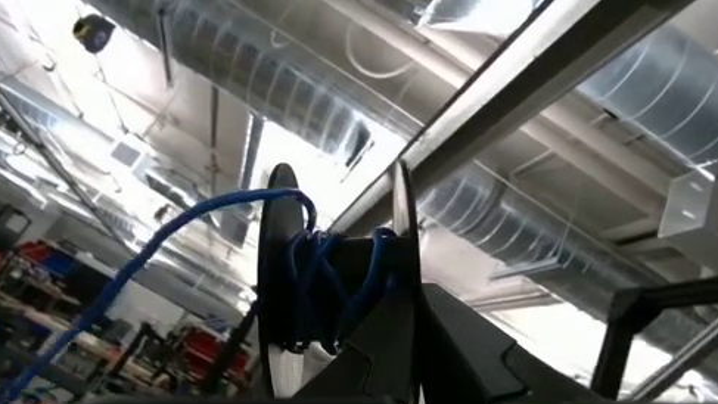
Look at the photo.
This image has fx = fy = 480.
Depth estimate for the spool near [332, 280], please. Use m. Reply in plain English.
About 0.12 metres from the camera.
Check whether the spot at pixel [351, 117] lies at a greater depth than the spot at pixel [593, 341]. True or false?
False
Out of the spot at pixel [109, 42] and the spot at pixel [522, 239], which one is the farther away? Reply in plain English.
The spot at pixel [109, 42] is the farther one.
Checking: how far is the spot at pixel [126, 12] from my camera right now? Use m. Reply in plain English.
Roughly 2.70 metres from the viewpoint.
